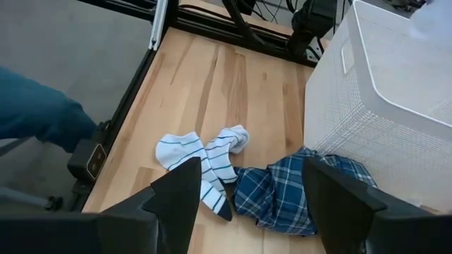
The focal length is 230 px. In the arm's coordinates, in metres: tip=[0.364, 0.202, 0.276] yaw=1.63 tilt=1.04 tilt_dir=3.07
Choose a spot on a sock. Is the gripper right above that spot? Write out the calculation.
Sock: at (229, 142)
Spot straight below the gripper: below the picture
Gap right in the picture ≈ 0.038 m
Gap up in the picture ≈ 0.163 m
Picture right, in the arm's axes = (cos(yaw), sin(yaw)) = (cos(1.63), sin(1.63)) = (-0.059, 0.998)
Picture up, in the arm's axes = (-sin(yaw), cos(yaw)) = (-0.998, -0.059)
Move = gap right · picture right + gap up · picture up = 0.038 · (-0.059, 0.998) + 0.163 · (-0.998, -0.059) = (-0.165, 0.028) m
Target = tip + move = (0.364, 0.202) + (-0.165, 0.028) = (0.199, 0.230) m
Length of the move = √((-0.165)² + 0.028²) = 0.167 m
Lined up (within 0.02 m)? 0.167 ≥ 0.02, so no
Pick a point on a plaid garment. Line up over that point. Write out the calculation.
Plaid garment: at (269, 192)
Spot straight below the gripper: below the picture
Gap right in the picture ≈ 0.096 m
Gap up in the picture ≈ 0.080 m
Picture right, in the arm's axes = (cos(yaw), sin(yaw)) = (cos(1.63), sin(1.63)) = (-0.059, 0.998)
Picture up, in the arm's axes = (-sin(yaw), cos(yaw)) = (-0.998, -0.059)
Move = gap right · picture right + gap up · picture up = 0.096 · (-0.059, 0.998) + 0.080 · (-0.998, -0.059) = (-0.086, 0.091) m
Target = tip + move = (0.364, 0.202) + (-0.086, 0.091) = (0.278, 0.293) m
Length of the move = √((-0.086)² + 0.091²) = 0.125 m
Lined up before the move (within 0.02 m)? 0.125 ≥ 0.02, so no
